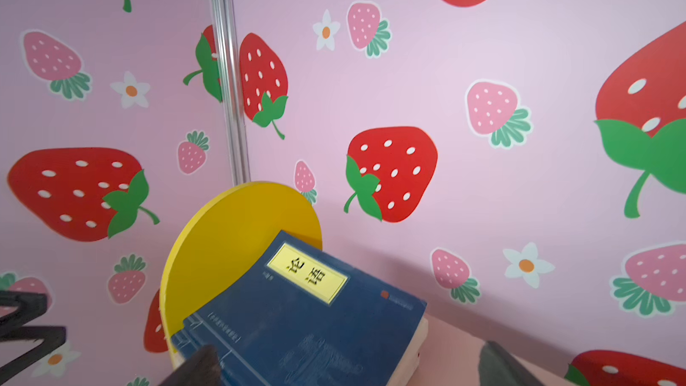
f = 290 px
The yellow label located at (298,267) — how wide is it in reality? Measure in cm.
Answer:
approx. 3.0 cm
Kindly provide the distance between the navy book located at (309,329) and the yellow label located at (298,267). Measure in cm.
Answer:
approx. 6.9 cm
